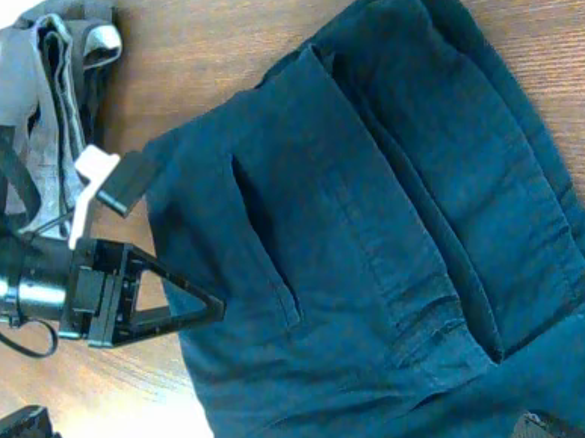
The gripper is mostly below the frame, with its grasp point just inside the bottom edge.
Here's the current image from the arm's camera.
### Is the navy garment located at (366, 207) less than 110 millimeters from where the fingers end? Write 1 for yes and 0 for no.
0

